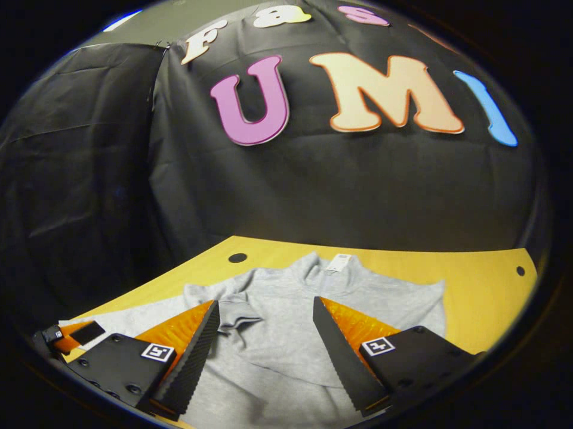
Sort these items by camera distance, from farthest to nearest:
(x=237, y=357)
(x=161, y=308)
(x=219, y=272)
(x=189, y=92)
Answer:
(x=189, y=92), (x=219, y=272), (x=161, y=308), (x=237, y=357)

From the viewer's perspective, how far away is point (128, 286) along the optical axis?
65.1cm

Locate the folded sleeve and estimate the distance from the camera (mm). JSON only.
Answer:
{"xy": [237, 310], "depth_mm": 287}

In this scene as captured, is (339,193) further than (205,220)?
No

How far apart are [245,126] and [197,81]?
14.70 inches

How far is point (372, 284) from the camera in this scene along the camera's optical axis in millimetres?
342

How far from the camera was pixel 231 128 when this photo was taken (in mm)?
561

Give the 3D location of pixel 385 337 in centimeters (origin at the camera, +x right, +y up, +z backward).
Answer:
(5.6, -7.2, -7.0)

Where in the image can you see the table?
(478, 298)

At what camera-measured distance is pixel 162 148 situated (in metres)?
0.771

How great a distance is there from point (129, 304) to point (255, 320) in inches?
13.04

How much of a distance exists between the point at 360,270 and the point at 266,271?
0.224 metres

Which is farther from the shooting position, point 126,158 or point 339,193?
point 126,158

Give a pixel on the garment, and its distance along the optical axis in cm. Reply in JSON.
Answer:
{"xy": [287, 351], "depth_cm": 20.7}

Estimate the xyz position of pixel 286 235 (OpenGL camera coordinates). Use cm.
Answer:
(0.0, -8.1, -64.2)

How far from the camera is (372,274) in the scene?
371 mm

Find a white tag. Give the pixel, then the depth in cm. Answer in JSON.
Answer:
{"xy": [340, 262], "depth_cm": 46.0}

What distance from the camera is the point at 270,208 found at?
624 mm

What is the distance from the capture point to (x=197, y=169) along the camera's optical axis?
710 millimetres

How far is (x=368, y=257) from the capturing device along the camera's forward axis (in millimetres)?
489

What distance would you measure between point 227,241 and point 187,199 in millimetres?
324
